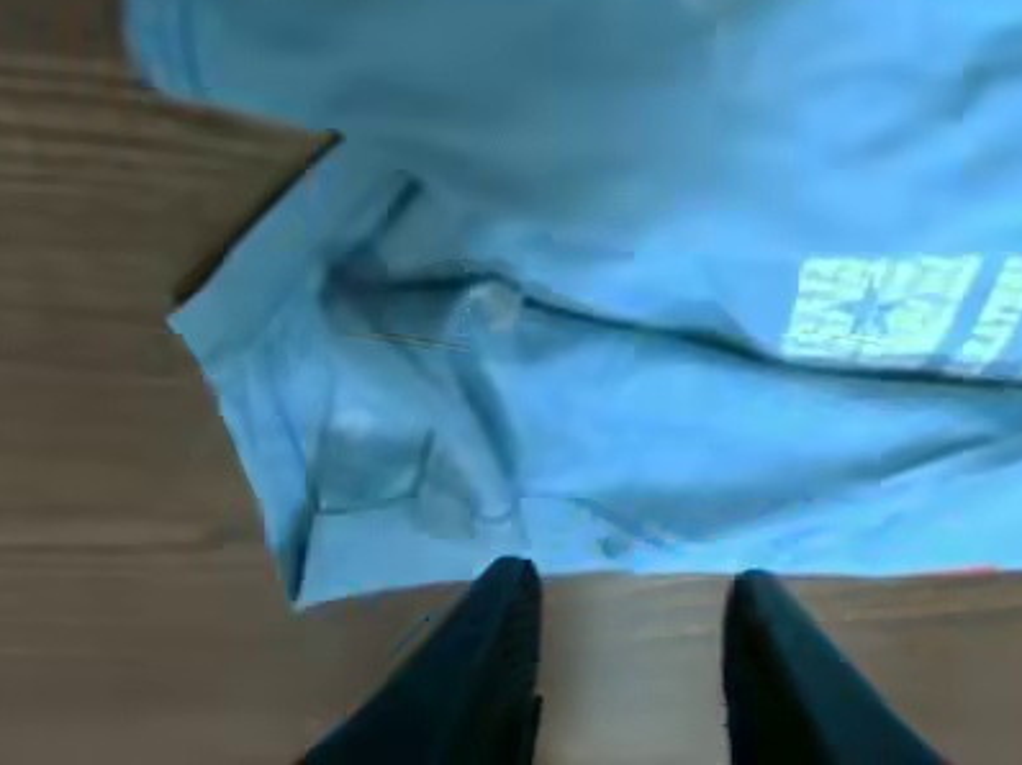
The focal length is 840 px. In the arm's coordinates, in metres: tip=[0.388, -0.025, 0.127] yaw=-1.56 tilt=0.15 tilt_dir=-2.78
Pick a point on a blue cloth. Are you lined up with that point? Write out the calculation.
Blue cloth: pixel (858, 240)
Where the gripper would land: (607, 141)
Error right in the image ≈ 0.067 m
Error up in the image ≈ -0.029 m
Image right, in the arm's axes = (cos(yaw), sin(yaw)) = (cos(-1.56), sin(-1.56)) = (0.011, -1.000)
Image up, in the arm's axes = (-sin(yaw), cos(yaw)) = (1.000, 0.011)
Move = error right · image right + error up · image up = 0.067 · (0.011, -1.000) + (-0.029) · (1.000, 0.011) = (-0.028, -0.067) m
New position = tip + move = (0.388, -0.025) + (-0.028, -0.067) = (0.360, -0.092) m
Distance to move = √((-0.028)² + (-0.067)²) = 0.073 m
Lined up (within 0.02 m)? 0.073 ≥ 0.02, so no
